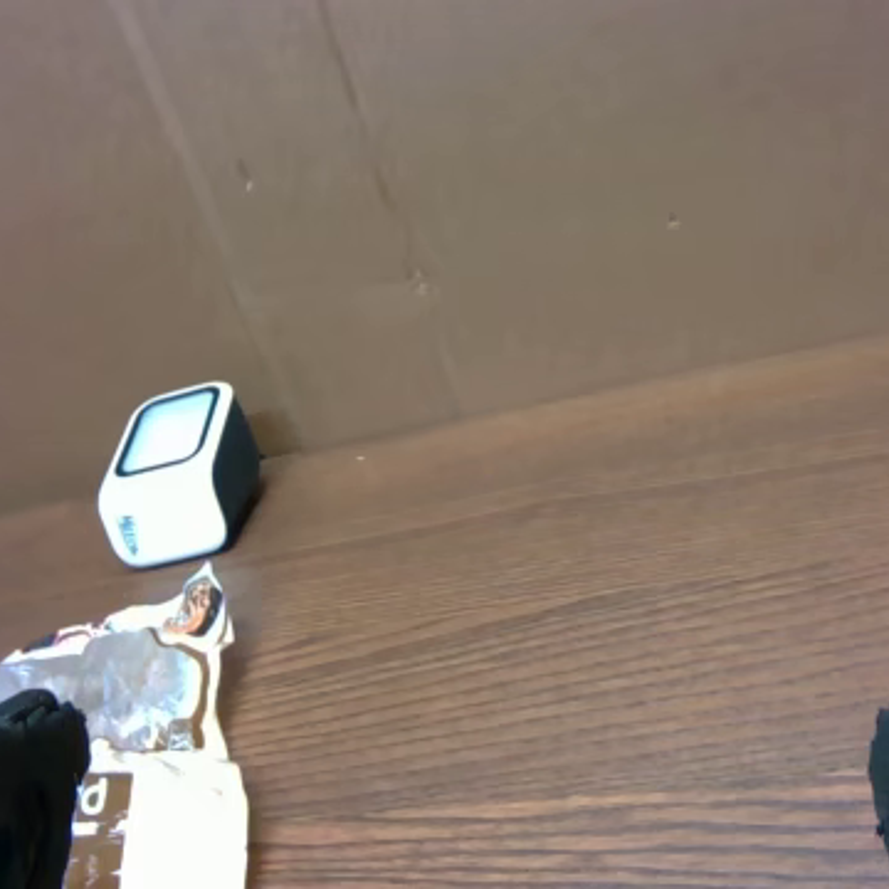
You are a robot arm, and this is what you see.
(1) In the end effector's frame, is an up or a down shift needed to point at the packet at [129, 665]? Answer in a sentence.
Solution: Shift down.
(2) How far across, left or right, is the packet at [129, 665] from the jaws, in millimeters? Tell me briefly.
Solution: 184 millimetres left, roughly.
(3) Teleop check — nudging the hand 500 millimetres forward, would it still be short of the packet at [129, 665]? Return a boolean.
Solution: False
